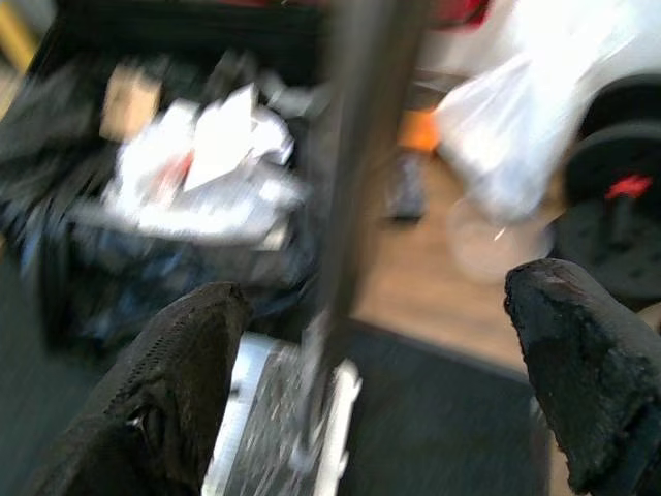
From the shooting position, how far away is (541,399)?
0.279 feet

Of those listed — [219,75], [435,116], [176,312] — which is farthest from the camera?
[435,116]

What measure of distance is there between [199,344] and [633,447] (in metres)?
0.070

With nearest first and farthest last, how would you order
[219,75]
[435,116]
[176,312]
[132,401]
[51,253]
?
[132,401] → [176,312] → [51,253] → [219,75] → [435,116]

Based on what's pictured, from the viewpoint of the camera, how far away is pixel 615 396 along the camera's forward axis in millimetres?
63

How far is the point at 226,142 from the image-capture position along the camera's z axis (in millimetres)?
644

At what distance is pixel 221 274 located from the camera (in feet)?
1.791

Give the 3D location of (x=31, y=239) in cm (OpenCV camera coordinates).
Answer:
(-39.3, -0.5, 54.6)

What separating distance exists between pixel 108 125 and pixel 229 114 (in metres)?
0.202

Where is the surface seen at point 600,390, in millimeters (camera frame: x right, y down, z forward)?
(42, 23, 66)

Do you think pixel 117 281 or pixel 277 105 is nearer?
pixel 117 281

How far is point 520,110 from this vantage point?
2.426ft

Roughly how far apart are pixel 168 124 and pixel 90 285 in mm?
286

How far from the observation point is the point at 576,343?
0.072 meters

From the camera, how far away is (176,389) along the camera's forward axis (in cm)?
6.6

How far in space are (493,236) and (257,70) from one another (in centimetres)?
52.5

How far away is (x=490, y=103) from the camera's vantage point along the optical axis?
0.781m

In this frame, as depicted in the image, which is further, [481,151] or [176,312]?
[481,151]

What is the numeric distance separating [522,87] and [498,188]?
18.0 centimetres

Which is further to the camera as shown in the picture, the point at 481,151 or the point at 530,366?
the point at 481,151

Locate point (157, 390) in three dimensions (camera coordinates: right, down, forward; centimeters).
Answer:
(-2.6, 2.2, 6.3)

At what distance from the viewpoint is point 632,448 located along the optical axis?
0.203 feet

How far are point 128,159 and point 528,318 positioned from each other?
69.3 centimetres
